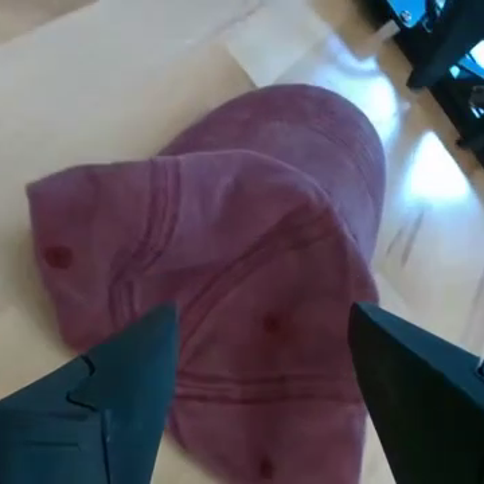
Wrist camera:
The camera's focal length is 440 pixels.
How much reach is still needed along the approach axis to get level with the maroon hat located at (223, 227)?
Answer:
approximately 7.5 cm
